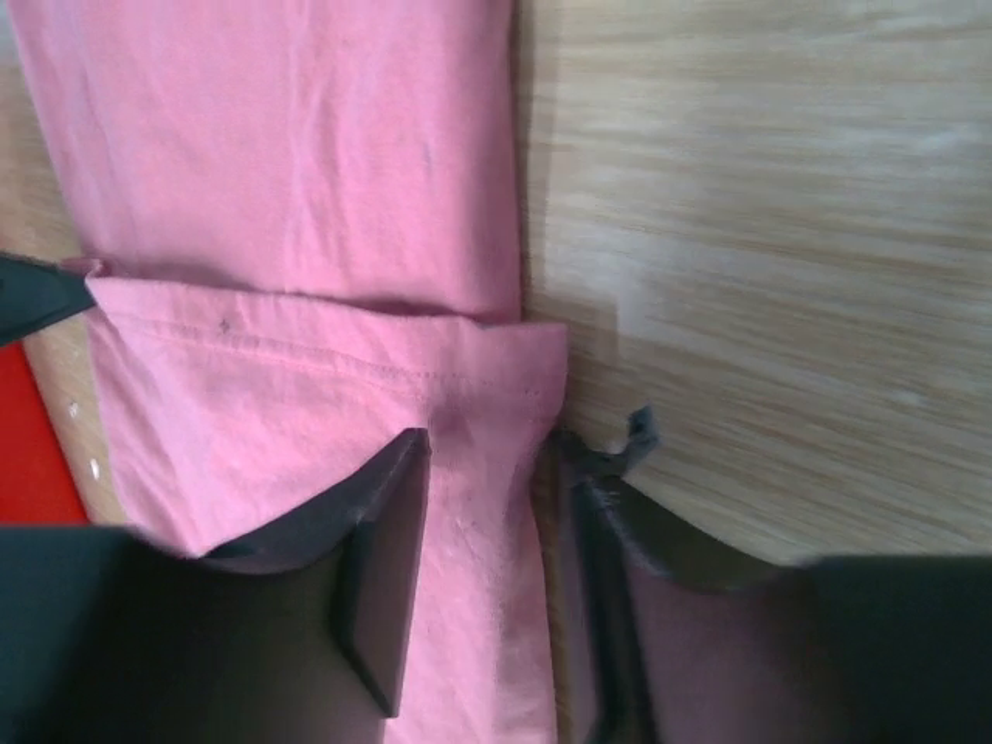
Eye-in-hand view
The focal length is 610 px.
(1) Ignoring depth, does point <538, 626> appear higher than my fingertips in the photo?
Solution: No.
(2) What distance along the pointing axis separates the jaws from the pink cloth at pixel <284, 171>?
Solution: 0.08 meters along the approach axis.
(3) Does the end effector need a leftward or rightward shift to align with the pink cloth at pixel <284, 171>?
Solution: left
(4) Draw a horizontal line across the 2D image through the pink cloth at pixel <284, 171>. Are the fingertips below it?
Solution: Yes.
